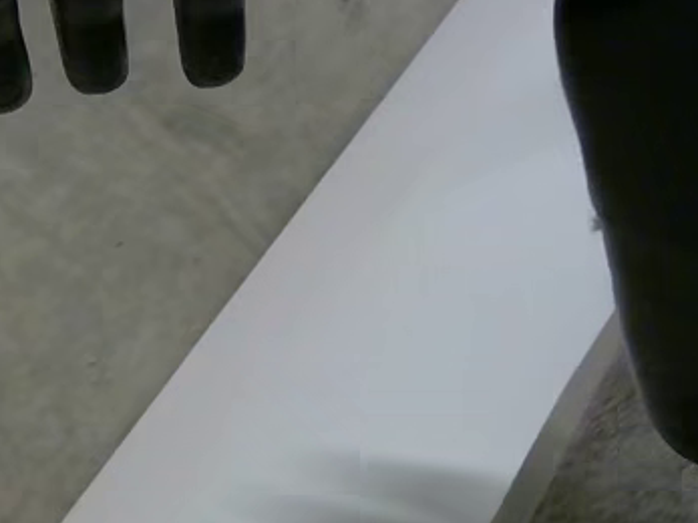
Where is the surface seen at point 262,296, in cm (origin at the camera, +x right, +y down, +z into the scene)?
(-5.9, 2.4, 53.5)

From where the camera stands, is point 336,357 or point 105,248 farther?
point 105,248

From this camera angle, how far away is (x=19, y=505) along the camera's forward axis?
0.479m

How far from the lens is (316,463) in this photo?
0.331m

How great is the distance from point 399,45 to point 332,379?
40.7 centimetres

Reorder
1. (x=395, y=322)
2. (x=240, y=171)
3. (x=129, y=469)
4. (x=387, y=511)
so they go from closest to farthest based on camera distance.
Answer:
(x=387, y=511) → (x=395, y=322) → (x=129, y=469) → (x=240, y=171)

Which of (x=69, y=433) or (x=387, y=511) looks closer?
(x=387, y=511)

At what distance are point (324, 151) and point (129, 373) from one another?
9.45 inches

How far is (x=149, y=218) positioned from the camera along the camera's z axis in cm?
55.8

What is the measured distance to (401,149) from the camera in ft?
1.822

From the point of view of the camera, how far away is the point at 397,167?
53.4cm

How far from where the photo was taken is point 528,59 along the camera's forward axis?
0.520 meters

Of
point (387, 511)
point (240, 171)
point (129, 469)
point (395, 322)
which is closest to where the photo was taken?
point (387, 511)

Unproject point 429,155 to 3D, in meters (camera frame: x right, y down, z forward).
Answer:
(0.048, -0.064, 0.508)

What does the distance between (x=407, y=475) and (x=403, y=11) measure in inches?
20.35

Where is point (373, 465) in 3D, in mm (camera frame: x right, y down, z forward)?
(9, 78, 301)

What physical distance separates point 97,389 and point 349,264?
0.197 m

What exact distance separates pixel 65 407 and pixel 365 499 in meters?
0.292

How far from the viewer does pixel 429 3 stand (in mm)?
728

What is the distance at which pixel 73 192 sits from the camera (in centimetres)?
52.9

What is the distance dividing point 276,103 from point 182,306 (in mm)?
180

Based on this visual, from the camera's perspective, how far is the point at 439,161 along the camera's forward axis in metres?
0.492

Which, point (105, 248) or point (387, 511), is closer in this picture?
point (387, 511)
